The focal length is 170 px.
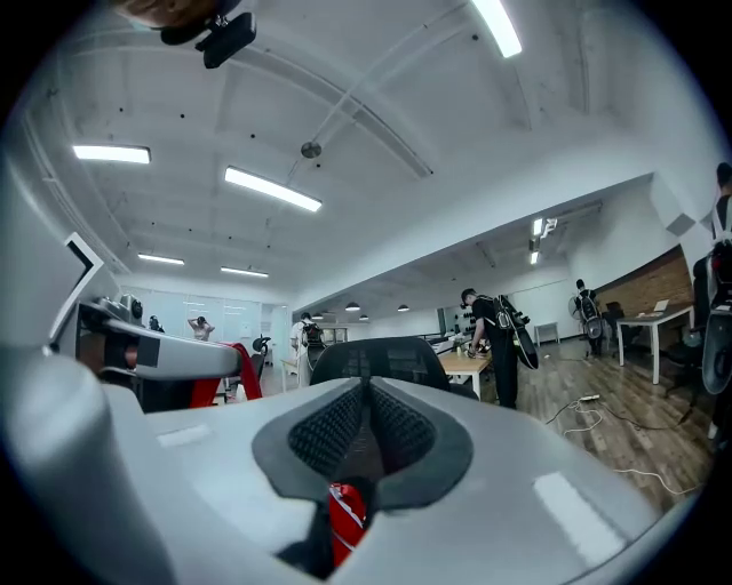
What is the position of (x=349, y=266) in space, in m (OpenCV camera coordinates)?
(-0.333, -0.549, 3.518)

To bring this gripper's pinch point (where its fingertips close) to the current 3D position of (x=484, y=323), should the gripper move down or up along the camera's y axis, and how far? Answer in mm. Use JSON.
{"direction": "down", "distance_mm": 294}

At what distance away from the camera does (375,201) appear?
3043mm

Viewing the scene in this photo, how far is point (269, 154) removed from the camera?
6.226ft

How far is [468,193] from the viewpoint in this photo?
6.015ft

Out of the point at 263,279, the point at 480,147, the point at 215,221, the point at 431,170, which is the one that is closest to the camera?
the point at 480,147

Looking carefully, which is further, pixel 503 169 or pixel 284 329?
pixel 284 329

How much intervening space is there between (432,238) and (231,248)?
16.457 ft

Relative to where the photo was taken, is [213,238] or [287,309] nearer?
[213,238]

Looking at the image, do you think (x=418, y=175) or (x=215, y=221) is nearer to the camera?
(x=418, y=175)

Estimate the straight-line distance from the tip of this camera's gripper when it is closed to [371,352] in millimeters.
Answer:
364

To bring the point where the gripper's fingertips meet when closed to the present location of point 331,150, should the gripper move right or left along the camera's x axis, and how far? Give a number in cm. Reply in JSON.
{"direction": "left", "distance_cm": 47.4}

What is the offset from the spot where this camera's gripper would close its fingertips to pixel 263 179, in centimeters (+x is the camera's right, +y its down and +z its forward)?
(-111.9, -131.0, 143.7)

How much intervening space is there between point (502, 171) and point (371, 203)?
88.29 inches

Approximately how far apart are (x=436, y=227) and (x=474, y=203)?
0.575 metres

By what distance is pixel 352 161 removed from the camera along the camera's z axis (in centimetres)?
219.6

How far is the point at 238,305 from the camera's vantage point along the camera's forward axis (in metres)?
4.430

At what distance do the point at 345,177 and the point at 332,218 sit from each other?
3.611 feet

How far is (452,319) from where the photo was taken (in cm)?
512.8

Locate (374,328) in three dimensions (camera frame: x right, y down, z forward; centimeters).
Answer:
(28.9, 112.9, 545.4)

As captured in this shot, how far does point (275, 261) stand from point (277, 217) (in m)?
2.094

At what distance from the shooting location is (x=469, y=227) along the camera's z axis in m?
1.814

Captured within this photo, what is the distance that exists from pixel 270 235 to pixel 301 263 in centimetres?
160.5

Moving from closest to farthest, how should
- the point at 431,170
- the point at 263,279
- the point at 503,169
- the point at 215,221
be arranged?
the point at 503,169, the point at 431,170, the point at 215,221, the point at 263,279

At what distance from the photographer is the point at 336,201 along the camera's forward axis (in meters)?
2.995

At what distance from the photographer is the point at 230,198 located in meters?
2.540

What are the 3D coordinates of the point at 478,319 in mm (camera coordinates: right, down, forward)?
(1305, 300, 1775)
